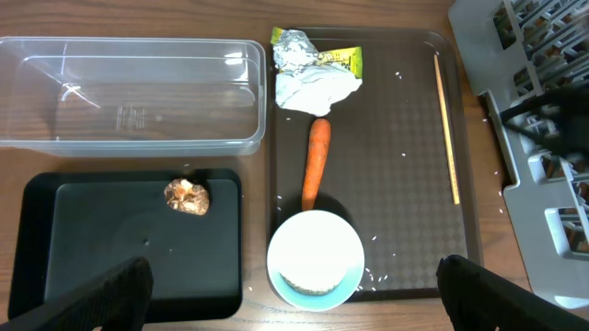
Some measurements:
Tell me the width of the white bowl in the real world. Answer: 12.0 cm
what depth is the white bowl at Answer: 38.3 cm
